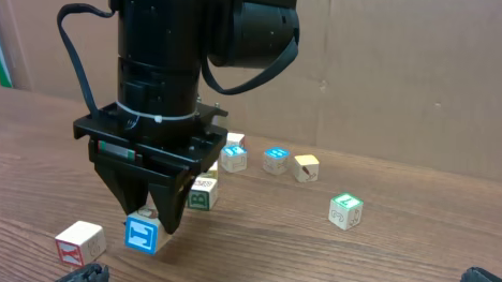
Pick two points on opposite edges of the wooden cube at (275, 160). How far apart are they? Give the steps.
Real size ≈ 4.1 cm
Endpoints: (273, 174), (277, 147)
Size in the image = √((277 − 273)² + (174 − 147)²) = 27 px
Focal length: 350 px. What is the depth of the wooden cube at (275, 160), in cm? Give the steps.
Distance from the camera = focal length × real size / size in the image = 350 × 4.1 / 27 = 53.1 cm
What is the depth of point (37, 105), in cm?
76.2
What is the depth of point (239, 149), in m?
0.542
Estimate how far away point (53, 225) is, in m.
0.396
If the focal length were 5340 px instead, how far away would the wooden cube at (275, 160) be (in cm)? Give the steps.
Distance from the camera = focal length × real size / size in the image = 5340 × 4.1 / 27 = 810.9 cm
